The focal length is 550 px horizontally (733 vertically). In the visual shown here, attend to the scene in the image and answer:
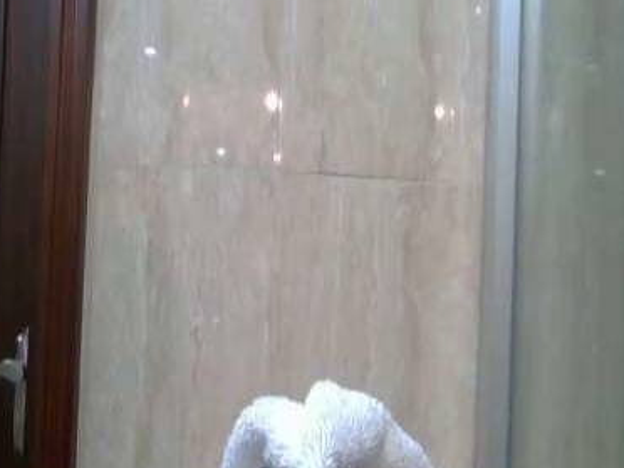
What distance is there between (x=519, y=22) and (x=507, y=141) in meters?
0.109

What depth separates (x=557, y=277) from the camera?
2.134 feet

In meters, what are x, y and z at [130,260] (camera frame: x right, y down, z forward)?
(-0.230, 0.026, 0.683)

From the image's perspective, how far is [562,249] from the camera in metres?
0.655

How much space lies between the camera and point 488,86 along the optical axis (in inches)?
27.47

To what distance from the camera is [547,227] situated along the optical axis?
651mm

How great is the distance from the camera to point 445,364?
0.669 meters

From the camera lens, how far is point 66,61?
0.694 m

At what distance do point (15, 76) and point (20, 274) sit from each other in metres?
0.220

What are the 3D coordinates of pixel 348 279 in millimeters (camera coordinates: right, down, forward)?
(45, 43, 680)

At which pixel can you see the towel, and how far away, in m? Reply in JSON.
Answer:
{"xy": [321, 438], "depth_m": 0.182}

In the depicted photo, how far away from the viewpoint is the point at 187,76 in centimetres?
70.3

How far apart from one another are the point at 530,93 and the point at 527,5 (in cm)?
7.9

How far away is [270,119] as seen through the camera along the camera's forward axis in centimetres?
69.8

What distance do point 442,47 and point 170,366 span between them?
0.448 m
